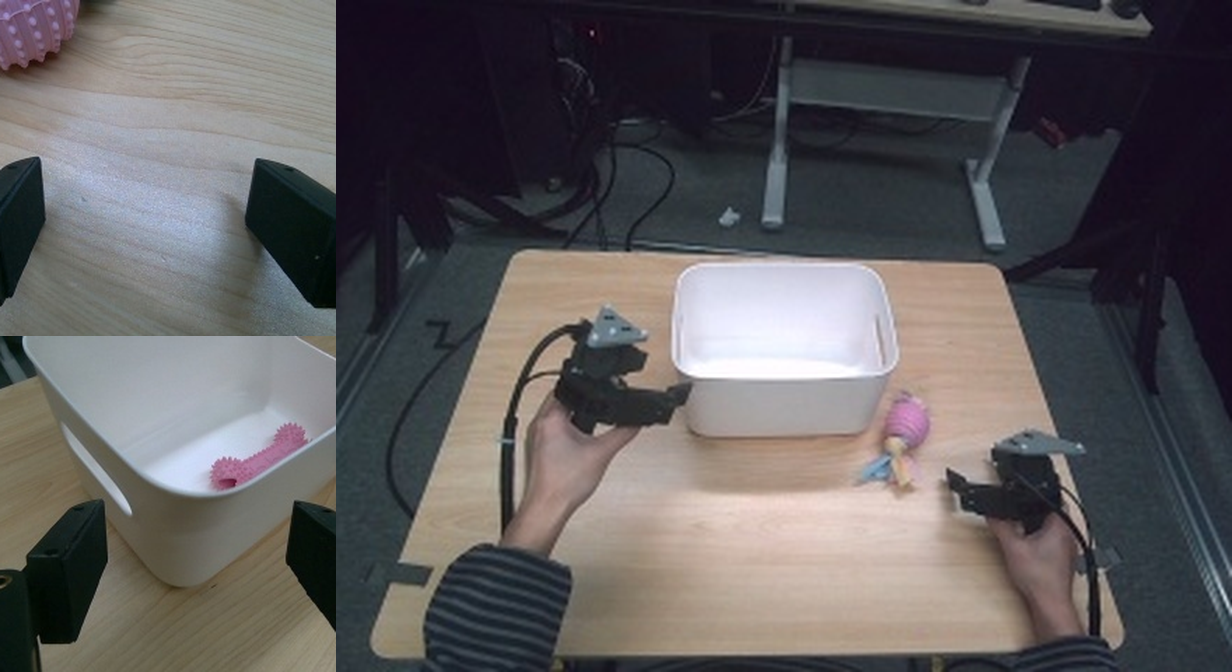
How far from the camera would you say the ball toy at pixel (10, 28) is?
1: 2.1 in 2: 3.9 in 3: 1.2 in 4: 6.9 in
2

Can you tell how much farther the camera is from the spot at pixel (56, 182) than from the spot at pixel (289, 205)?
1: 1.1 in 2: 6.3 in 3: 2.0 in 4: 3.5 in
1

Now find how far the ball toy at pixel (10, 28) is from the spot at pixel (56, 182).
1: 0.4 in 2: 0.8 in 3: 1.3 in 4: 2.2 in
4

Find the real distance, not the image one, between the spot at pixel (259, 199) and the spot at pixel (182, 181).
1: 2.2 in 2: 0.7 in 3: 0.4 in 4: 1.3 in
4

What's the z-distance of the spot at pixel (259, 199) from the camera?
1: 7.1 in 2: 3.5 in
2

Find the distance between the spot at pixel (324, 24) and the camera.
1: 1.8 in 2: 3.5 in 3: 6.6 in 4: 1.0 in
3

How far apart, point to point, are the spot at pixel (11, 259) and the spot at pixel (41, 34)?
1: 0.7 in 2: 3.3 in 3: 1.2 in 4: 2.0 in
2

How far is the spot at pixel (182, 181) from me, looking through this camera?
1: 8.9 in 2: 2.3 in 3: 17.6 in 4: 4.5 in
4

